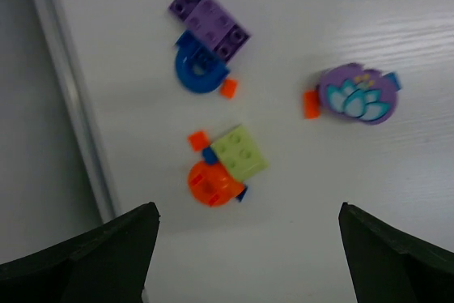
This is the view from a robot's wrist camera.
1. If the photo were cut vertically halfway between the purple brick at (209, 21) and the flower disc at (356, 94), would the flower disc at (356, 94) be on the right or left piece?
right
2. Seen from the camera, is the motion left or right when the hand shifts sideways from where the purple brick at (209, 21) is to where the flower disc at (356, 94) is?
right
